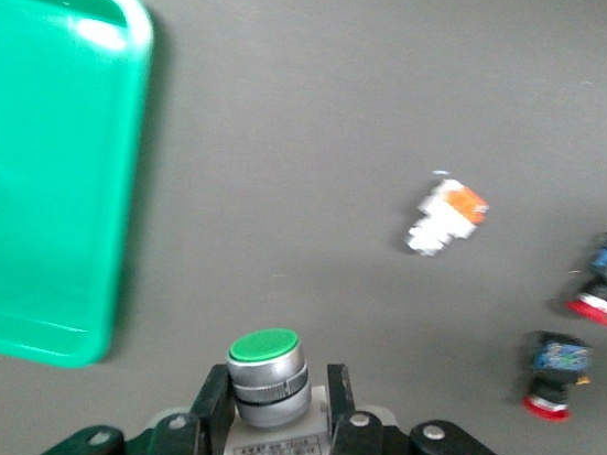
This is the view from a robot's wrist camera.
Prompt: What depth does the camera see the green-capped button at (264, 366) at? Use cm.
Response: 13.6 cm

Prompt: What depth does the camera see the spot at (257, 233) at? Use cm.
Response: 38.8 cm

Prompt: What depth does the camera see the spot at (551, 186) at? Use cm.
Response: 37.2 cm

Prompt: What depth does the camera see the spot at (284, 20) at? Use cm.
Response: 35.3 cm

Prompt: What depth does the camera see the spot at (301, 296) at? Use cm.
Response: 39.8 cm

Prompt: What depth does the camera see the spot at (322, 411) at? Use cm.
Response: 14.3 cm

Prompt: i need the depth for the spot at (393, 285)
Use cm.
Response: 39.4 cm

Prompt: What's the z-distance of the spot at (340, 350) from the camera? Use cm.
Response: 40.7 cm

